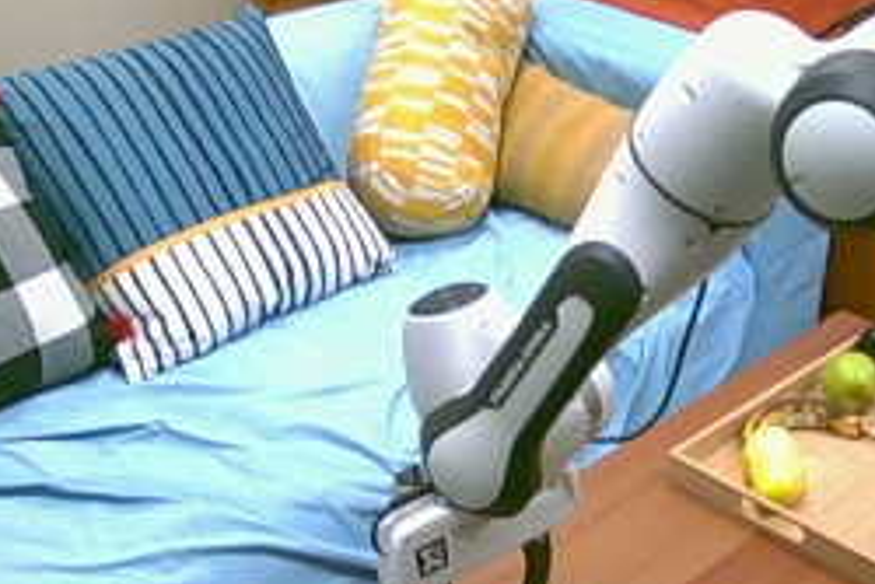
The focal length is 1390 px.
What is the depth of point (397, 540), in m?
1.160
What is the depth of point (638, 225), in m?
0.927
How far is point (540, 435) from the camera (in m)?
1.000
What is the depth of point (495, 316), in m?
1.101
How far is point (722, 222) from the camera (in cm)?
92.3
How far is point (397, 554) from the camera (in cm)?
116.4
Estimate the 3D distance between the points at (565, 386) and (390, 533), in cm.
27.0
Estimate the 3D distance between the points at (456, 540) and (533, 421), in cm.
24.0
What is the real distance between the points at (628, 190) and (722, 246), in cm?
7.5
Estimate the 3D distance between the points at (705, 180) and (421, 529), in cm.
42.0
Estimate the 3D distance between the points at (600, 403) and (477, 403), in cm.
12.6
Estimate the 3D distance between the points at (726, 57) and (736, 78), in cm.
1.5
